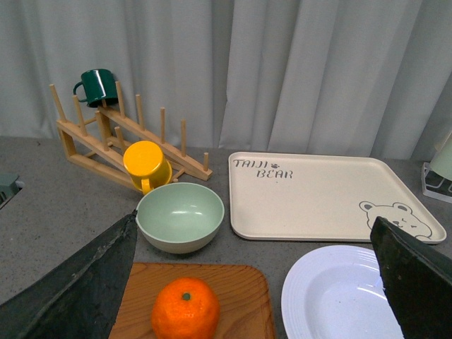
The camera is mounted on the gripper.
Euclidean distance to the plate at (332, 297) from fingertips	35.1 centimeters
